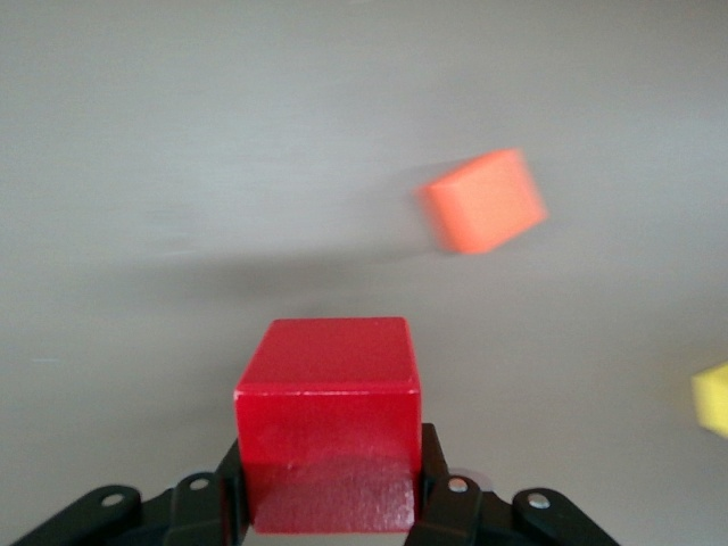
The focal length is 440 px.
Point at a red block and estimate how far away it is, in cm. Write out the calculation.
Pixel: (330, 414)
Endpoints: (238, 427), (420, 424)
Apparent span = √((420 - 238)² + (427 - 424)²) = 182 px
Actual span ≈ 5.0 cm
Distance from the camera = focal length · actual span / apparent span = 440 · 5.0 / 182 = 12.1 cm
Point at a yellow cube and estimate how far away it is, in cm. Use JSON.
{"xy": [711, 381], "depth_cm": 37.1}
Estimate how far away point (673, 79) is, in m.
0.333
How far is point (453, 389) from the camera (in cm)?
33.5
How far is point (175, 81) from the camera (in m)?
0.272
